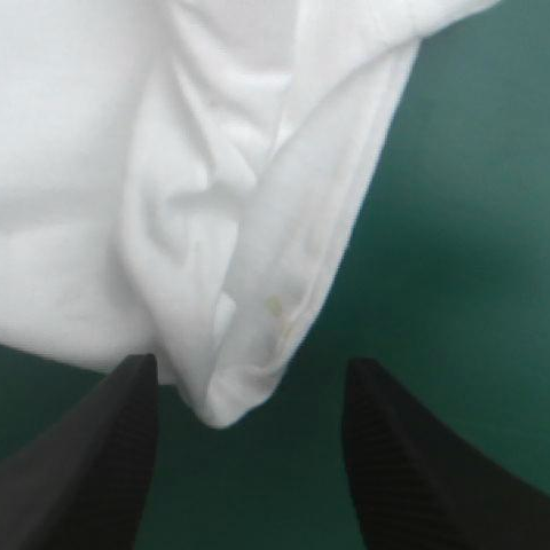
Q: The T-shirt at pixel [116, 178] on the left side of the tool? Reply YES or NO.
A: YES
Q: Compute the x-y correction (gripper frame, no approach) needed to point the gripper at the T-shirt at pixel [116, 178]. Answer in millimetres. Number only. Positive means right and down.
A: (-30, -43)
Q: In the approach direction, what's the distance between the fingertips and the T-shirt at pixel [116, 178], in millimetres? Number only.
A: 20
